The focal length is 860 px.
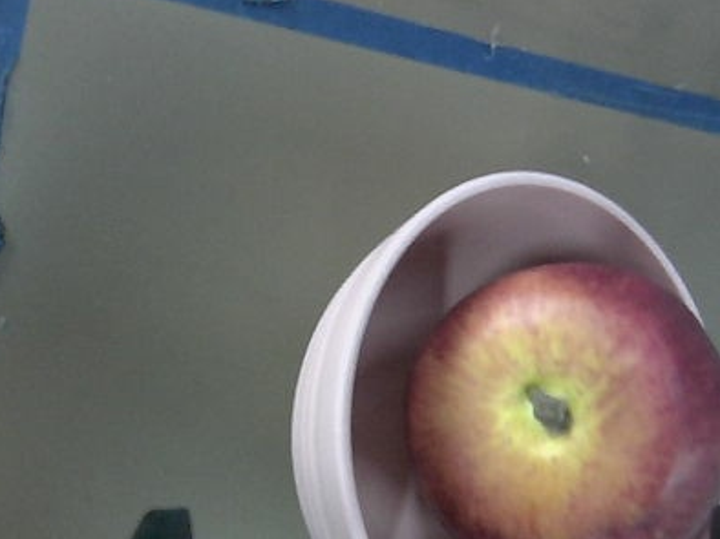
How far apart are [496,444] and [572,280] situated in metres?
0.042

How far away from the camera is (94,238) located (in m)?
0.230

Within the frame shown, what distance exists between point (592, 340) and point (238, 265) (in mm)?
99

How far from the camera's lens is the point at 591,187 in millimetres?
248

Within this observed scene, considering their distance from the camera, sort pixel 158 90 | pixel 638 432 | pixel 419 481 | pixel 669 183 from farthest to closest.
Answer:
pixel 669 183 → pixel 158 90 → pixel 419 481 → pixel 638 432

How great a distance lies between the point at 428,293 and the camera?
219mm

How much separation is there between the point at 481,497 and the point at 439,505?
0.013 m

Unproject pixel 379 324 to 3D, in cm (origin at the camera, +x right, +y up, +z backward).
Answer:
(0.5, -1.4, -21.6)

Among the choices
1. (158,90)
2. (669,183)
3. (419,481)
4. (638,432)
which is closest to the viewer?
(638,432)

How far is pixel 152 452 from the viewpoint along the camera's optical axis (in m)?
0.234

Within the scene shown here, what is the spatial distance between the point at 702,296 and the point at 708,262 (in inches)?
0.41

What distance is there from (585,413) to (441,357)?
0.118 ft

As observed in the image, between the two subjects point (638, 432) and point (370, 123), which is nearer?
point (638, 432)

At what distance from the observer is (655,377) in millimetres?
184

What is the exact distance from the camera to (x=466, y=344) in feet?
0.649

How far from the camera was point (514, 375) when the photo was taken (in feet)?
0.628

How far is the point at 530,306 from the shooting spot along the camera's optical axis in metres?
0.195

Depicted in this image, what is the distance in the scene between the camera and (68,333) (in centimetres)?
23.0

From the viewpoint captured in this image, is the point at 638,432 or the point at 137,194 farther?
the point at 137,194

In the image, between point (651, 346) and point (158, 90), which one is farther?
point (158, 90)

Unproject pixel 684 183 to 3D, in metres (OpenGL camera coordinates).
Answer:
(0.096, 0.025, -0.252)

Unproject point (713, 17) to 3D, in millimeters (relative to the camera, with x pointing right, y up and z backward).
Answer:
(103, 73, -251)

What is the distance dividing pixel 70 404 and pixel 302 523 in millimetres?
72
